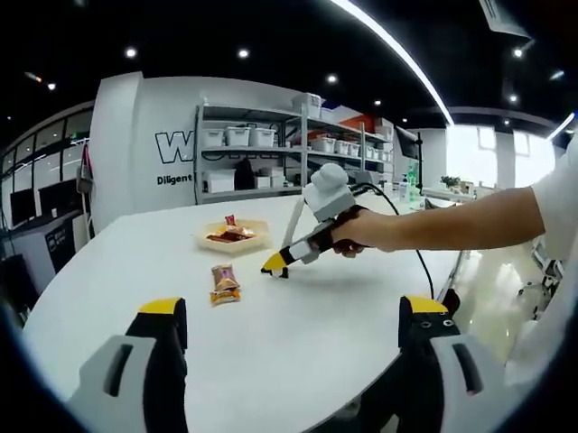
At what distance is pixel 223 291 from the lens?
0.27 metres

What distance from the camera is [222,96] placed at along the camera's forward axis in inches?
95.40

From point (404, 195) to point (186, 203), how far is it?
2.70 metres

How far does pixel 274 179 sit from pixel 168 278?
264.8cm

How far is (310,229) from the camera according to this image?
62.9 cm

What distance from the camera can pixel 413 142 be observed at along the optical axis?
5.968ft

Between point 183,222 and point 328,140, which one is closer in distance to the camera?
point 183,222

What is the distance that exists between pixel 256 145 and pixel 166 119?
1.46 metres

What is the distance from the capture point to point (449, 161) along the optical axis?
3533 mm

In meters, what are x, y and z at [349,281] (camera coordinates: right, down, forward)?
(0.100, 0.117, 0.318)

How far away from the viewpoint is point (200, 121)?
73.74 inches

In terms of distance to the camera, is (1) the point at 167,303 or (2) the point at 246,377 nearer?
(1) the point at 167,303

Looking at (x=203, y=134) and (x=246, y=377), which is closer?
(x=246, y=377)

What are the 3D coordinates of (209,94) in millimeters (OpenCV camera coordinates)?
(-1288, -1891, 2301)

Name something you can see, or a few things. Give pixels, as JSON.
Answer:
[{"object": "shallow cream container", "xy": [231, 238]}, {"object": "cable", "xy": [424, 267]}]

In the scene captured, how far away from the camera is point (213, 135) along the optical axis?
2.07 metres

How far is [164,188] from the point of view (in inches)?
88.78

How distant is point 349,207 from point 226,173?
7.663ft
